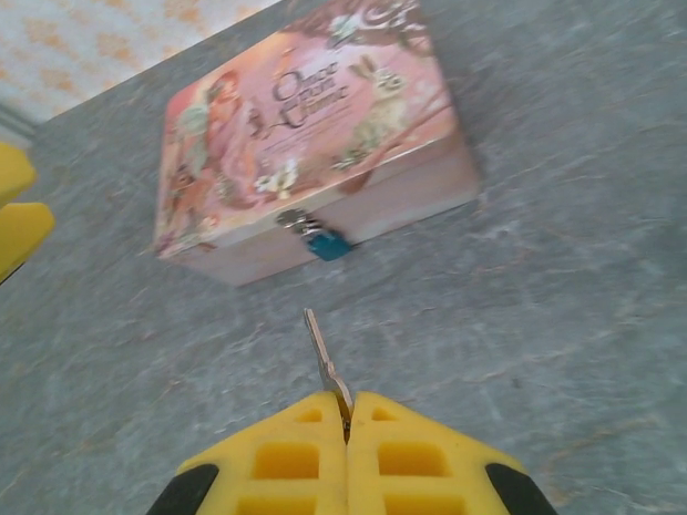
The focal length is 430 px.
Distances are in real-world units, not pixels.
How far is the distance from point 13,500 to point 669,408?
0.580 meters

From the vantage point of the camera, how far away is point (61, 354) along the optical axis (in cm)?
49.6

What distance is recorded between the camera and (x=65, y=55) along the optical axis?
66.0 centimetres

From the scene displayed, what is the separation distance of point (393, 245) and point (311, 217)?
0.074 meters

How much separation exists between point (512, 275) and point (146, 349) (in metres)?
0.349

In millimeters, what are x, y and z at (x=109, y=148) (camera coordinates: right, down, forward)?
(-333, -154, 614)

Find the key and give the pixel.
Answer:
(324, 361)

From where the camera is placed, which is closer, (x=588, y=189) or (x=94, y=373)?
(x=588, y=189)

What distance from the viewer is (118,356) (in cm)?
44.9

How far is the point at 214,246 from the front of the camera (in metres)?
0.321

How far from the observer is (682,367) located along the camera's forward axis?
22.8 centimetres

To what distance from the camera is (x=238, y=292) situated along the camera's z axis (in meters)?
0.399

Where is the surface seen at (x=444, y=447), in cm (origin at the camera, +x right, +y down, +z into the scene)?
(1.6, 3.1, 6.9)

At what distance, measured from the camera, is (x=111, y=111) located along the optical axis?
65.1 centimetres

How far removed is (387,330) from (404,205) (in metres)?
0.092

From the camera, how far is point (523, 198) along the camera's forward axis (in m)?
0.302

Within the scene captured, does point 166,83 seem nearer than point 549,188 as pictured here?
No

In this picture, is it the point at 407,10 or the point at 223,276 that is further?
the point at 223,276
